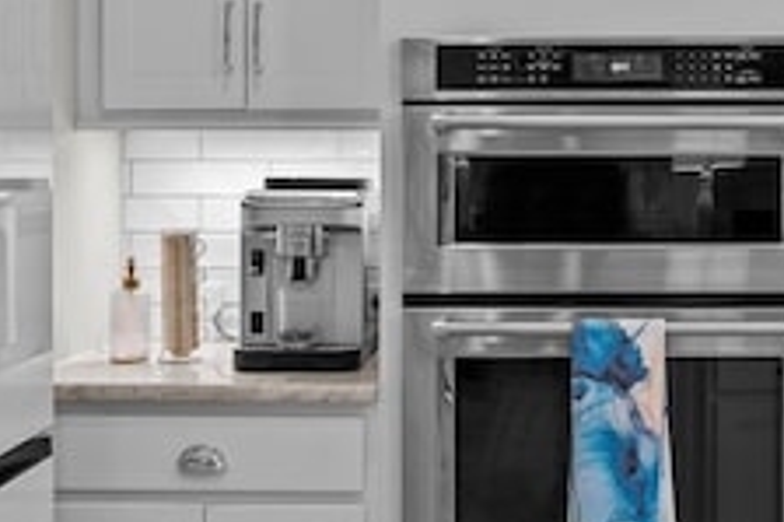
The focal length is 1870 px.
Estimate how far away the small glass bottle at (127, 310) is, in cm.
361.3
